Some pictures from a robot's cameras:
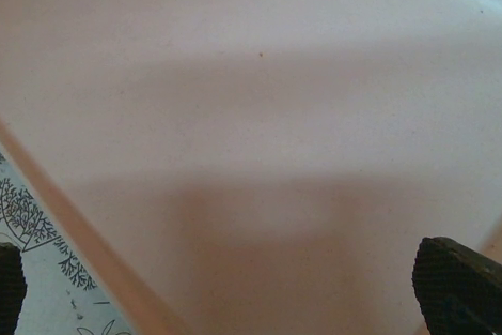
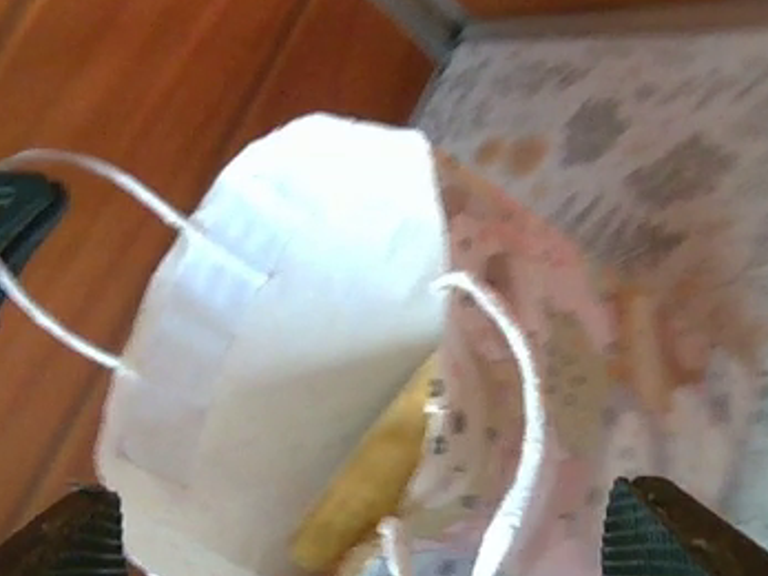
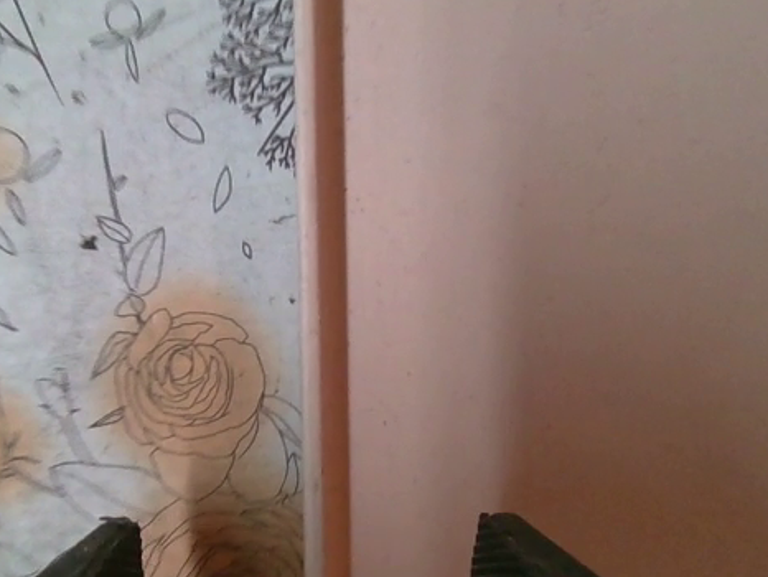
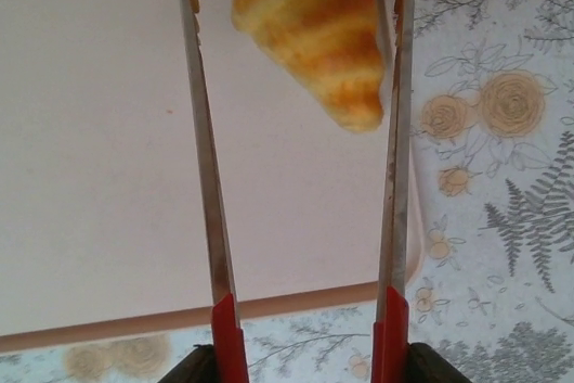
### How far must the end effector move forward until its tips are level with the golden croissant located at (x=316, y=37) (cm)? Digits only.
16.7

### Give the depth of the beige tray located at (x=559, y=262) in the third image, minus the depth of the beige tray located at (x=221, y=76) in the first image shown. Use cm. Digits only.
-10.7

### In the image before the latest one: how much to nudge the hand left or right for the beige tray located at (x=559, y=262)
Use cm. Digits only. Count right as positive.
+4.7

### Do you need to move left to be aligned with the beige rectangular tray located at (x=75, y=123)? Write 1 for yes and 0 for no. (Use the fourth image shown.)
1

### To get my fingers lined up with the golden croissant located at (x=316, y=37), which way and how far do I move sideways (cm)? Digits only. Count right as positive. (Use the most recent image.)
+0.5

